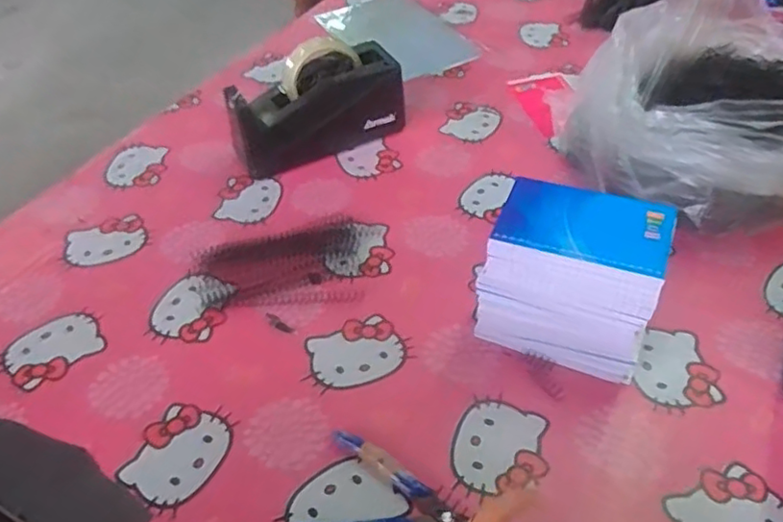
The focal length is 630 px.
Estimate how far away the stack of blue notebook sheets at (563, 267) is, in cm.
52.0
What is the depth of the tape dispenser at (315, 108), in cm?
73.0
